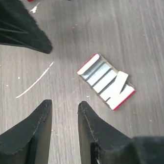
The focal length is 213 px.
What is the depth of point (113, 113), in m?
0.278
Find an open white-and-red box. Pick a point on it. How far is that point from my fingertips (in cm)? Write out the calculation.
Where the fingertips would meet: pixel (63, 105), depth ≈ 14.9 cm
Open white-and-red box: pixel (105, 82), depth ≈ 28.4 cm
Ahead = object depth − fingertip depth = 28.4 − 14.9 = 13.5 cm
Right of the fingertips ≈ 5.4 cm
Down from the fingertips ≈ -1.4 cm
Distance = √(ahead² + right² + down²) = √(13.5² + 5.4² + (-1.4)²) = 14.6 cm
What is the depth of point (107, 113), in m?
0.281
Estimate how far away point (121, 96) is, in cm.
26.9
